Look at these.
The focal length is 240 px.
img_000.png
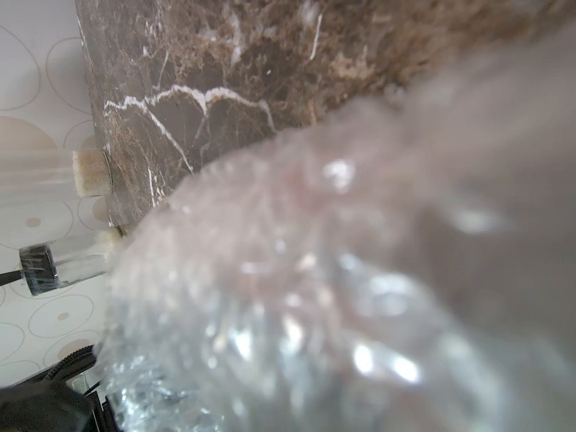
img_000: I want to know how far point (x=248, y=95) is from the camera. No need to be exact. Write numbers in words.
one hundred thirteen millimetres

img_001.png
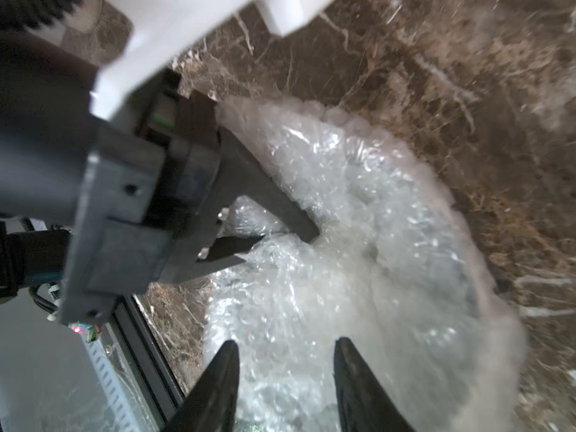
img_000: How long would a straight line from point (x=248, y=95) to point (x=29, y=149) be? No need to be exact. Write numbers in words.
four hundred fifty-six millimetres

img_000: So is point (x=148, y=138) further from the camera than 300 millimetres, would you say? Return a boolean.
false

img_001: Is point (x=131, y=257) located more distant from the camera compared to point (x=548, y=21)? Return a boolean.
false

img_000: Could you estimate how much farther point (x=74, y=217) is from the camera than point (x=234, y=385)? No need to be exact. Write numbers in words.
three hundred forty millimetres

